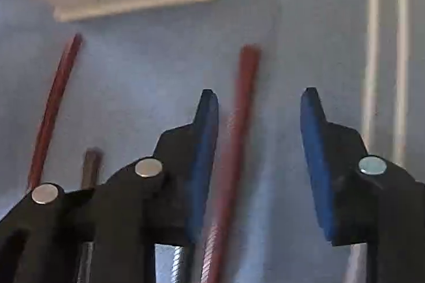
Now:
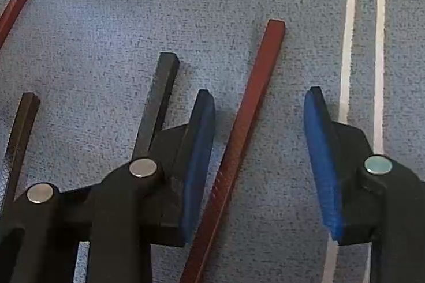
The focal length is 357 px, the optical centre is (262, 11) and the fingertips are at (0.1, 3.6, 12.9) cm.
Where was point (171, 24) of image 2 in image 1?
[209, 76]
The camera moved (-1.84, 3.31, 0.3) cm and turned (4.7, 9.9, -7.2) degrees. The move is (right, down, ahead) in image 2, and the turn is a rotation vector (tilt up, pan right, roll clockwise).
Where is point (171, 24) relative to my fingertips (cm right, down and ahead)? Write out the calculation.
Same point in image 1: (209, 76)
Lens distortion: small
Without the rotation = (209, 76) rotated by (-4.7, -9.9, 7.2) degrees = (132, 99)
Parallax in y = 99 − 24 = 75 px
Pixels from centre = 99 − 11 = 88 px
Depth = (focal length × move down − pixels from centre × move ahead) ÷ parallax = (357 × 3.31 − 88 × 0.3) ÷ 75 = (1181.67 − 26.4) ÷ 75 = 1155.27 ÷ 75 = 15.4 cm
Right of the camera = (x − centre x) × depth ÷ focal length = (171 − 262) × 15.4 ÷ 357 = -3.9 cm
Down from the camera = (y − centre y) × depth ÷ focal length = (24 − 11) × 15.4 ÷ 357 = 0.6 cm
From the fingertips = (right, down, depth) − fingertips = (-3.9, 0.6, 15.4) − (0.1, 3.6, 12.9) = (-4.0, -3.0, 2.5) cm
Between the fingers? no
